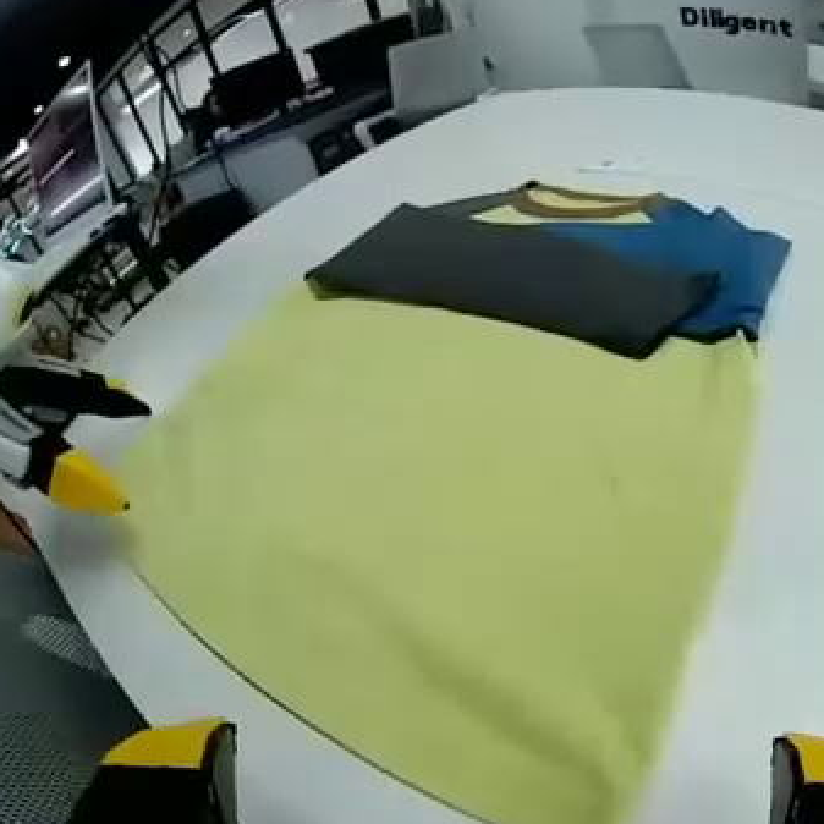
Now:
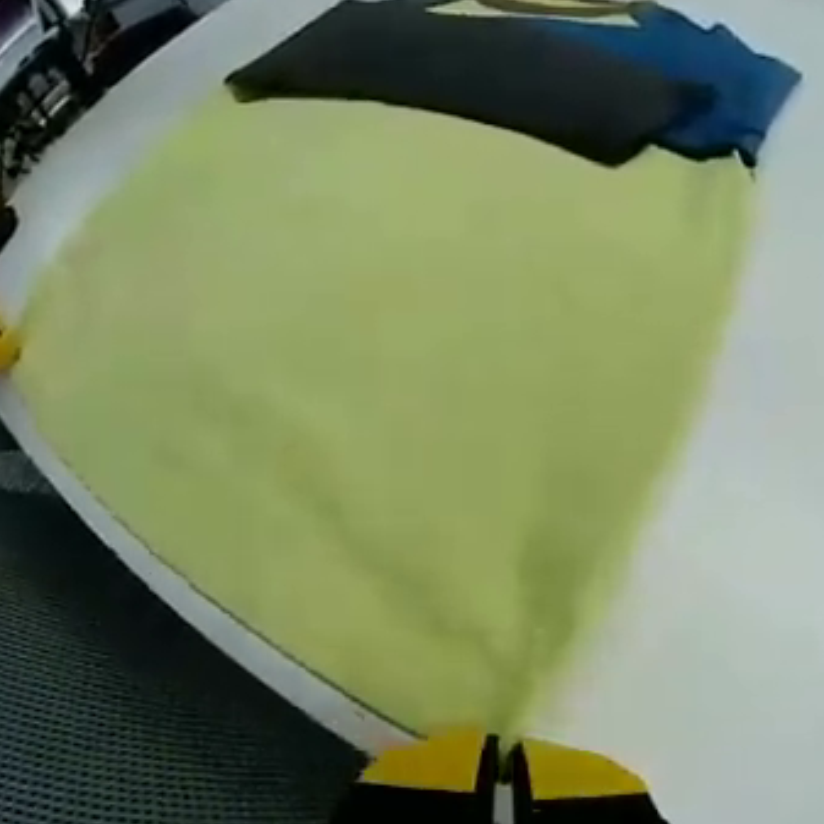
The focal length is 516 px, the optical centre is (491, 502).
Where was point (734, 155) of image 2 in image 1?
[738, 334]
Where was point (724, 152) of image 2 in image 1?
[730, 333]
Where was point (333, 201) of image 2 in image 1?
[401, 402]
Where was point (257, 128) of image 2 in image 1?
[333, 325]
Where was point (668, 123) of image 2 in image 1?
[682, 315]
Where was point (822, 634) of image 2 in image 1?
hidden
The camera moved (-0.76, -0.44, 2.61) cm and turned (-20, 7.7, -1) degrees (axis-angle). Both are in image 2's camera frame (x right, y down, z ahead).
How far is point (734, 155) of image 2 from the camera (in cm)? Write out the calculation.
In image 1: (738, 334)
Lens distortion: too large to triangulate
Estimated depth ≈ 17.4 cm
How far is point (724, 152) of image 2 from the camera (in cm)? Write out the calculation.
In image 1: (730, 333)
Lens distortion: too large to triangulate
Estimated depth ≈ 17.3 cm
